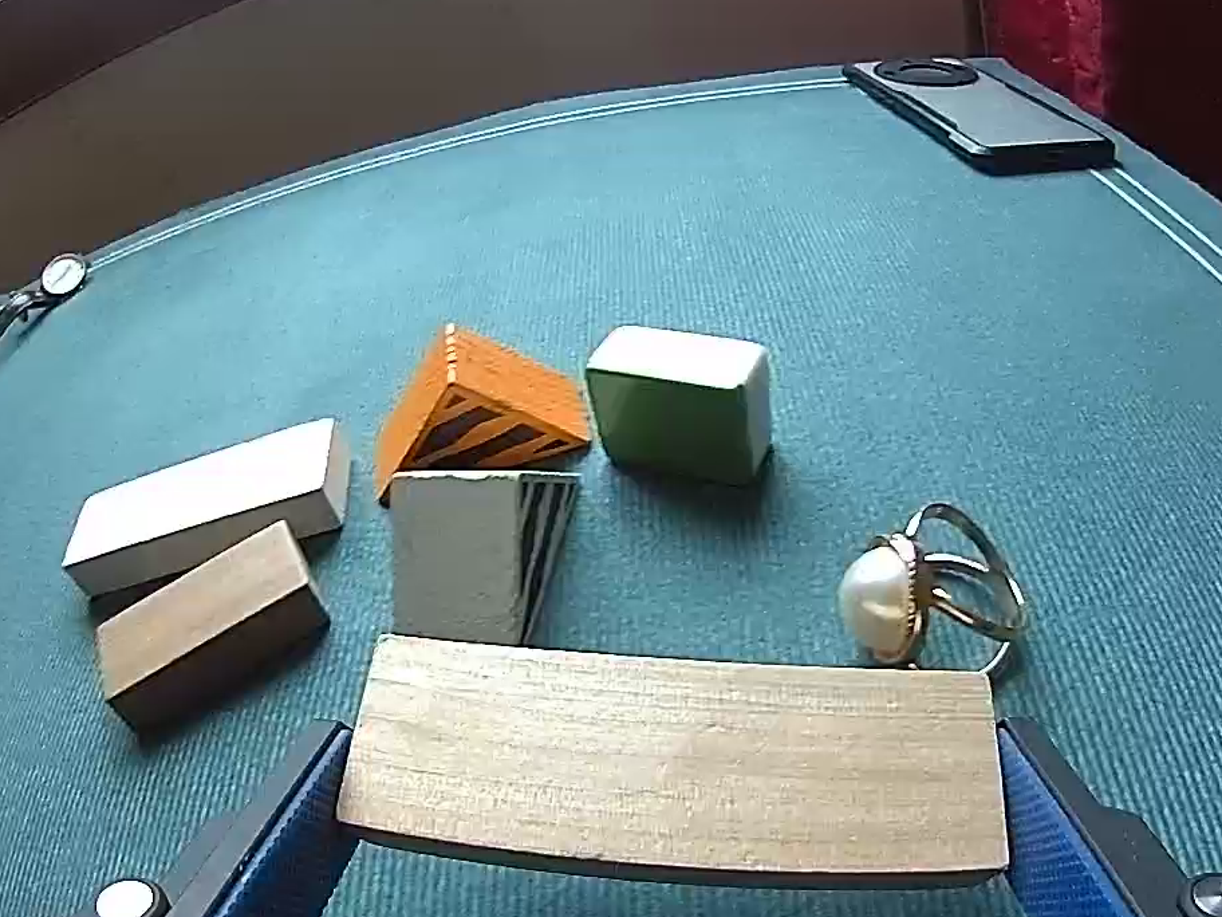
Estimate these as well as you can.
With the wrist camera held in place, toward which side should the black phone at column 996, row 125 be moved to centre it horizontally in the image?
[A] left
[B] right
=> A
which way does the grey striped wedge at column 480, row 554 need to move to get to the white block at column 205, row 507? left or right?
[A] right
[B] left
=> B
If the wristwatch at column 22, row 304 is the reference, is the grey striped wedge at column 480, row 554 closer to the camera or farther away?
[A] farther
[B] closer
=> B
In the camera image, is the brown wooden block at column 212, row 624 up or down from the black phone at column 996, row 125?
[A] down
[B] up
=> A
